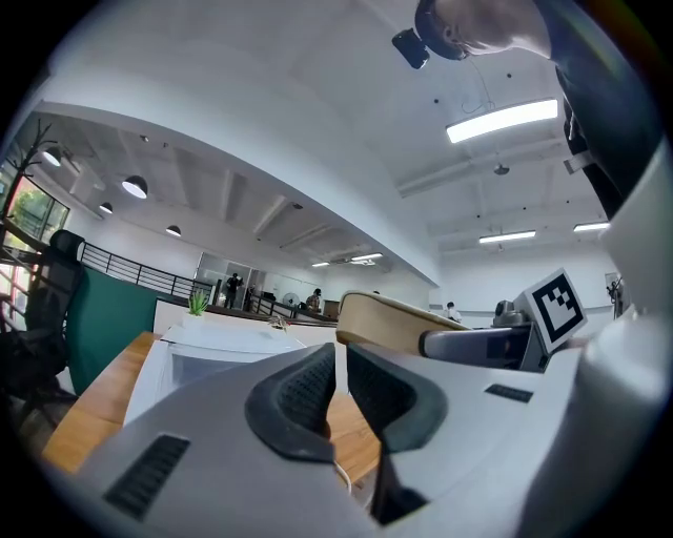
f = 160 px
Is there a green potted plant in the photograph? Yes, a small plant with green, pointed leaves is visible on the left side of the photograph.
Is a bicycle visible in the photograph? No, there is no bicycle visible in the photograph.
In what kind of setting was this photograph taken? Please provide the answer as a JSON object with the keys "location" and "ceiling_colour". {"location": "a large indoor room resembling an office or workshop", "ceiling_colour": "white"}
How far off is point column 348, row 297 from the container @ column 388, row 314? ~0.04 metres.
